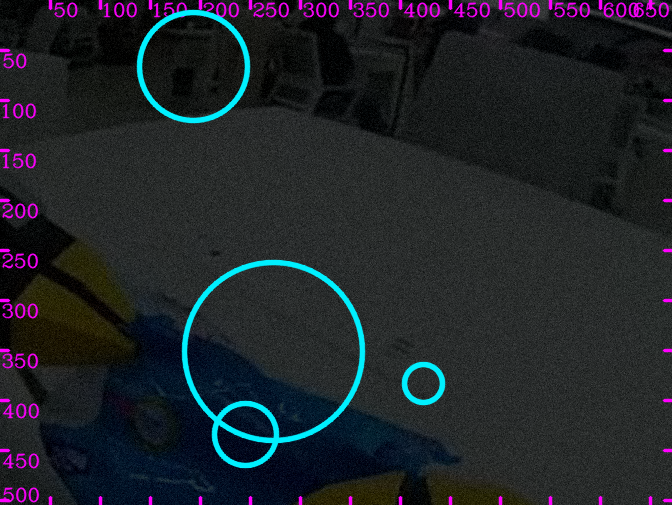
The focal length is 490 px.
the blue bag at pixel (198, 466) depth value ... 135 mm
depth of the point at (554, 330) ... 392 mm
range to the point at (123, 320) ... 165 mm
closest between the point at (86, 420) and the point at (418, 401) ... the point at (86, 420)
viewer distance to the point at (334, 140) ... 887 mm
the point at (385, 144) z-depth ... 903 mm
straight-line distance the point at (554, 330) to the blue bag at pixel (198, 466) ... 346 mm
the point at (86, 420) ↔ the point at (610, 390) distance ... 345 mm
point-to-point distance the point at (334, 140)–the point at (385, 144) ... 97 mm
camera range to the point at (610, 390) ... 322 mm
